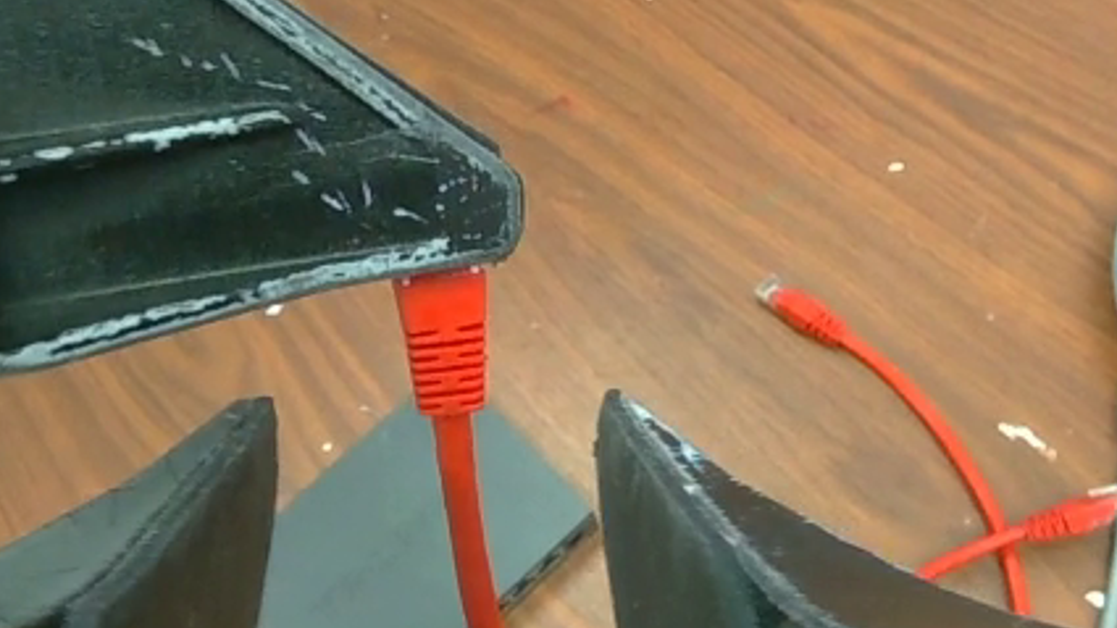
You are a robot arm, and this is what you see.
(1) If this photo were mirrored side-to-side, on which side of centre would the switch be: left or right?
Solution: right
(2) Does the plug fail to be farther from the camera than the switch?
Solution: yes
(3) Turn the image upside down: which of the switch or the plug would now appear higher?
Solution: the switch
(4) Treated as a south-up map, would the switch lie to the north of the plug?
Solution: yes
(5) Considering only the plug and the switch, is the switch in the background or the foreground?
Solution: the background
